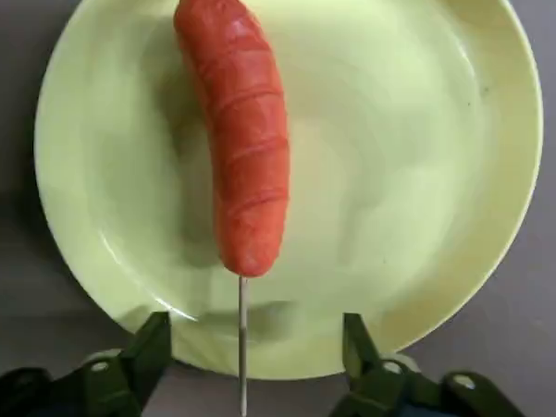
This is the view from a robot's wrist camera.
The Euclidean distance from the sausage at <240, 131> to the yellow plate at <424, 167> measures 8.3 cm.
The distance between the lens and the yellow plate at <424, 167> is 15.1 cm.
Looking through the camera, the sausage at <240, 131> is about 11.4 cm away.
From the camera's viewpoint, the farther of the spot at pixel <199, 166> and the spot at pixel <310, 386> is the spot at pixel <310, 386>.
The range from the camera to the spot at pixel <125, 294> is 15.3 cm.
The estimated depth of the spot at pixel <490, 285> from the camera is 18.0 cm.
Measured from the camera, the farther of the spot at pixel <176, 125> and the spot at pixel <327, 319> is the spot at pixel <327, 319>.
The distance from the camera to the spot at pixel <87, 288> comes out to 14.1 cm.
